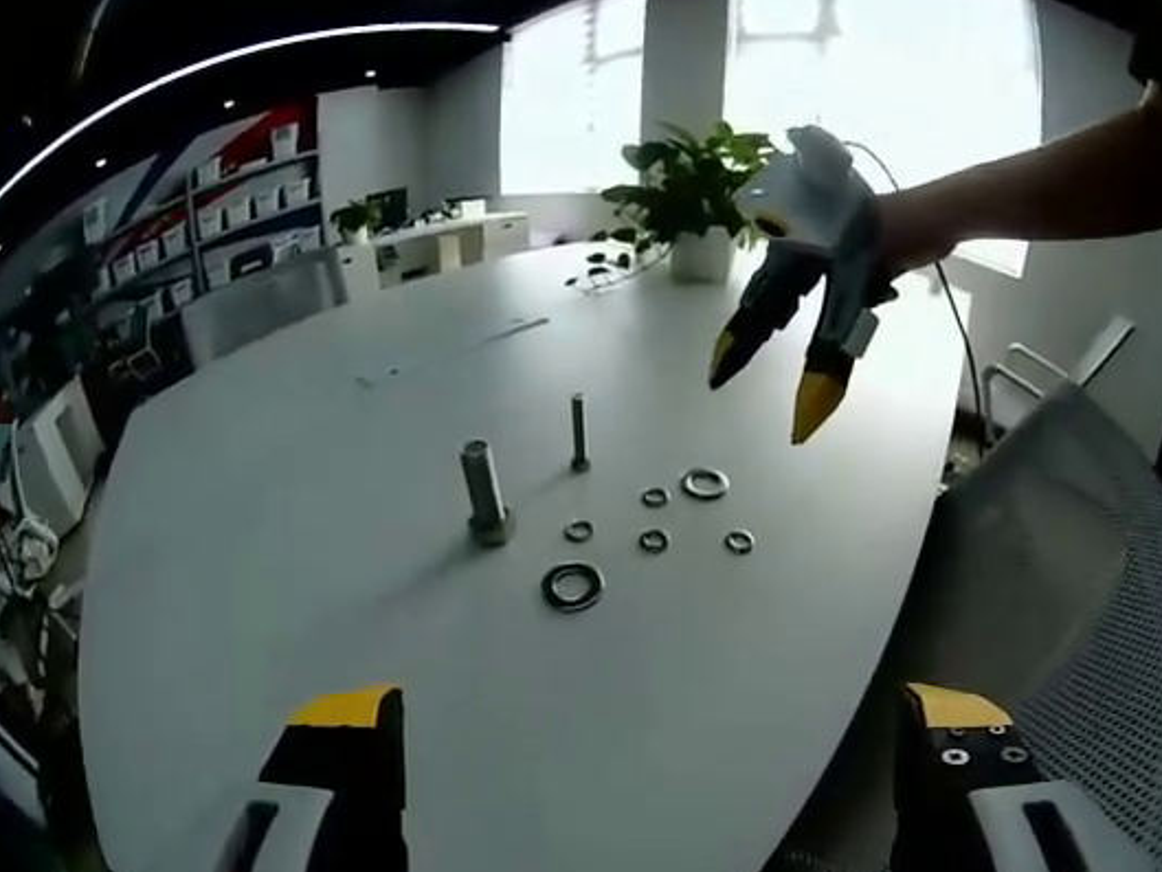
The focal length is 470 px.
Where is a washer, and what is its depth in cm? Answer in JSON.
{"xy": [574, 569], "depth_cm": 27.7}
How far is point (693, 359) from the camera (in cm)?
55.2
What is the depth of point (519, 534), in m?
0.301
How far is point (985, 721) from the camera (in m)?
0.074
